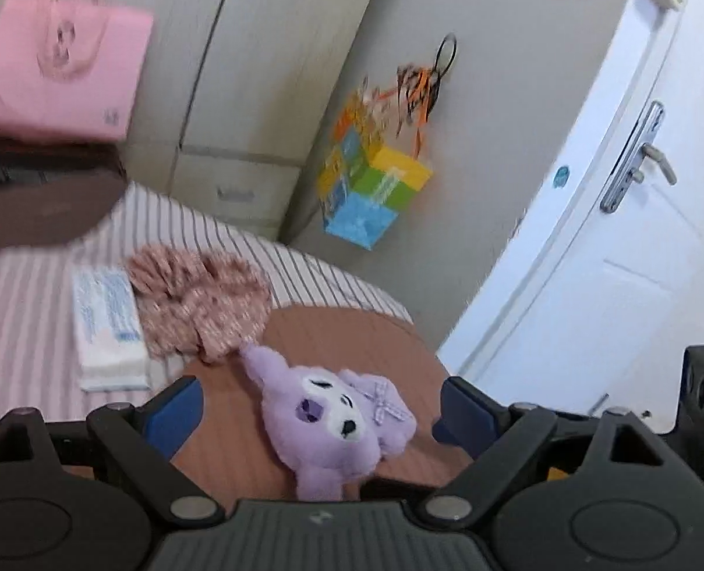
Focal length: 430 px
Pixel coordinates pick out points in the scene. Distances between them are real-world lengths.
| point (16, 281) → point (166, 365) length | 128 millimeters |
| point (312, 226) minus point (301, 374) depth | 910 millimeters |
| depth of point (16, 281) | 233 millimeters |
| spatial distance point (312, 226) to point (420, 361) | 829 millimeters |
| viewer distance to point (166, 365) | 247 millimeters |
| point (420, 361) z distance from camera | 371 millimeters |
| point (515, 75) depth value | 604 millimeters |
